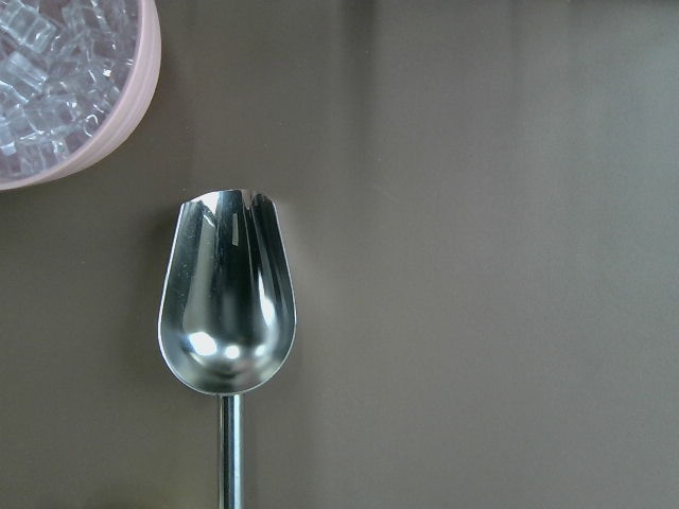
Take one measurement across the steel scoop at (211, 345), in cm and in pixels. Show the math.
Physical size ≈ 9.2 cm
Opposite edges: (159, 337), (285, 357)
Size in the image = √((285 − 159)² + (357 − 337)²) = 128 px
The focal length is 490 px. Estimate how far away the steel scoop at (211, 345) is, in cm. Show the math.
Depth = focal length × physical size / size in the image = 490 × 9.2 / 128 = 35.2 cm
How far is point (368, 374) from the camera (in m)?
0.383
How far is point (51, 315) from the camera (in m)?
0.391
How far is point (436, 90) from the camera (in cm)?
37.0
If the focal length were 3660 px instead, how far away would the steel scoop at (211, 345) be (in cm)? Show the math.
Depth = focal length × physical size / size in the image = 3660 × 9.2 / 128 = 263.1 cm
